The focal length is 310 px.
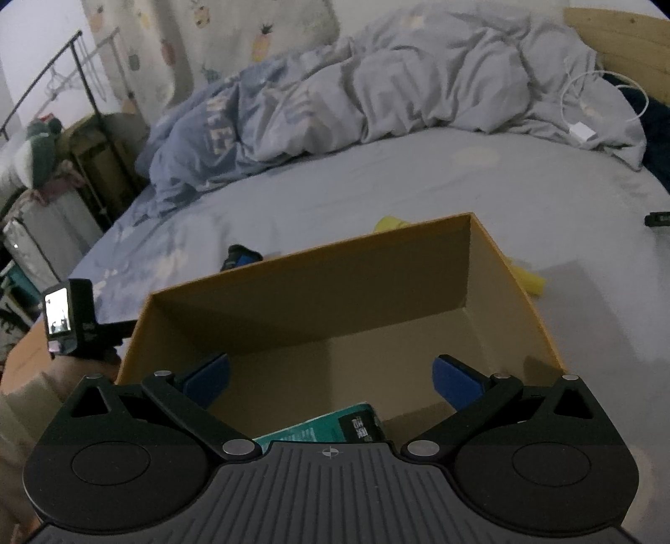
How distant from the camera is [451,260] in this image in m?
0.254

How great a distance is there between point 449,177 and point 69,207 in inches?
53.27

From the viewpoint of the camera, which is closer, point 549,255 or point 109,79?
point 549,255

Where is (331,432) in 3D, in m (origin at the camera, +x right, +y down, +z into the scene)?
(0.000, 0.103, 0.195)

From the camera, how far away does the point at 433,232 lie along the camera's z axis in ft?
0.762

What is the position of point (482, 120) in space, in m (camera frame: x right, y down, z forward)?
(0.351, -0.370, 0.605)

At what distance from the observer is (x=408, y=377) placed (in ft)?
0.869

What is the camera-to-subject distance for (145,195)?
101.3cm

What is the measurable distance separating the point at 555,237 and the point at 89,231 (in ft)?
4.980

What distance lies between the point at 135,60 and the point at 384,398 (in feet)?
5.475

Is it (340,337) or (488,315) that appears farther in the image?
(340,337)

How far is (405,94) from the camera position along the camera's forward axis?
26.69 inches

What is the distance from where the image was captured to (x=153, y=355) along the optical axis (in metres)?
0.241

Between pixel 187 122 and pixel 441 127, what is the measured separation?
2.285 feet

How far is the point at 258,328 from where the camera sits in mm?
299

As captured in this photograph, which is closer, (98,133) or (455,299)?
(455,299)

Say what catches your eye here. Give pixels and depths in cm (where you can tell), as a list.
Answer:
- orange cardboard box (519, 289): 16.6 cm
- charger cable (582, 132)
- teal packet (331, 427): 19.8 cm

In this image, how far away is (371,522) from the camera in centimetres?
3.8
